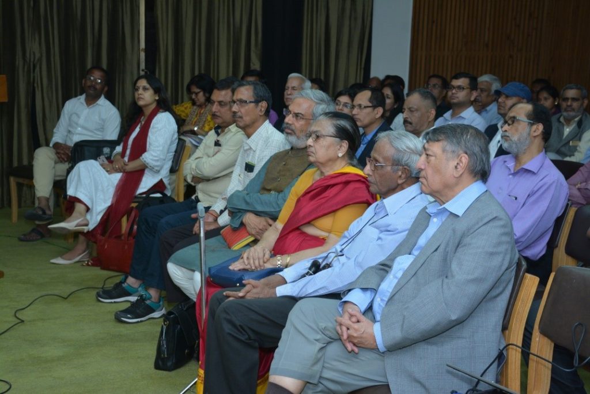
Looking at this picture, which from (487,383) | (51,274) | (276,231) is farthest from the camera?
(51,274)

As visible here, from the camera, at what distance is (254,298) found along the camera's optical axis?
8.72ft

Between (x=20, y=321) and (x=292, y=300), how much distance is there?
2.01 metres

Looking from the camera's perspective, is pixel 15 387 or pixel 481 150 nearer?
pixel 481 150

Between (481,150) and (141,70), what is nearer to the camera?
(481,150)

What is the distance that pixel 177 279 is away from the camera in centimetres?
356

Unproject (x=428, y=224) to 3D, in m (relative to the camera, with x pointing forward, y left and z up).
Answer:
(2.42, -0.47, -0.10)

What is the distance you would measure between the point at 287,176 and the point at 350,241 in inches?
34.9

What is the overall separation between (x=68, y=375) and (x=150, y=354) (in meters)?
0.43

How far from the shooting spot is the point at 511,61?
7930 mm

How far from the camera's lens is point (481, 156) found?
231 cm

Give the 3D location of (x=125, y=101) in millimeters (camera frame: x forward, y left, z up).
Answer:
(7289, 1787, 1005)

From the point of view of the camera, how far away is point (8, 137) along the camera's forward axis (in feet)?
23.1

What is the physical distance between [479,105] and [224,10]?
2921mm

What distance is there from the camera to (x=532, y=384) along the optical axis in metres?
2.24

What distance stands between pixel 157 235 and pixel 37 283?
1.11 meters

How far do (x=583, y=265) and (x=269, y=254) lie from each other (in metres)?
1.37

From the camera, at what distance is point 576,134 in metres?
5.45

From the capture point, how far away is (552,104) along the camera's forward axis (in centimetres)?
632

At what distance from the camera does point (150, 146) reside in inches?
195

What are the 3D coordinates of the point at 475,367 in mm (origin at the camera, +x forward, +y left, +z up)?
(2166, -566, -534)

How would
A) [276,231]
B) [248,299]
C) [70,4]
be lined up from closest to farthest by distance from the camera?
1. [248,299]
2. [276,231]
3. [70,4]

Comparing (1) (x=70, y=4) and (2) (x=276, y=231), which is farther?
(1) (x=70, y=4)
